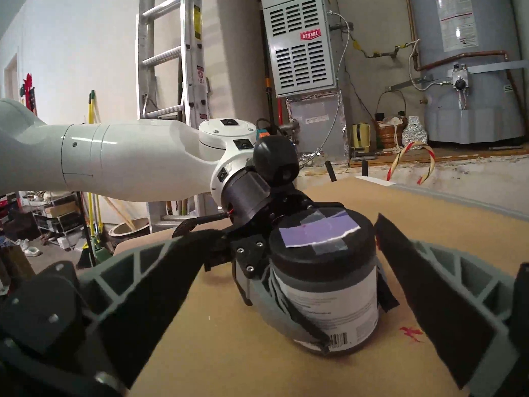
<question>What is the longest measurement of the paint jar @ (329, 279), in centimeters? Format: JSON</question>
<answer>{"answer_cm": 9}</answer>
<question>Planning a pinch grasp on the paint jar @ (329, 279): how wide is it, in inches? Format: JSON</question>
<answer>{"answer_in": 2}</answer>
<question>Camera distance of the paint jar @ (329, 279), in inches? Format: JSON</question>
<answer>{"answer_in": 5}</answer>
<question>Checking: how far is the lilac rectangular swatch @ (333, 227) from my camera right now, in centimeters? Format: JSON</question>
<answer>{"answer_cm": 15}</answer>
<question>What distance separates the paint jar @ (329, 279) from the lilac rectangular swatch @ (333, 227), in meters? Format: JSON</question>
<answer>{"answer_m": 0.03}</answer>
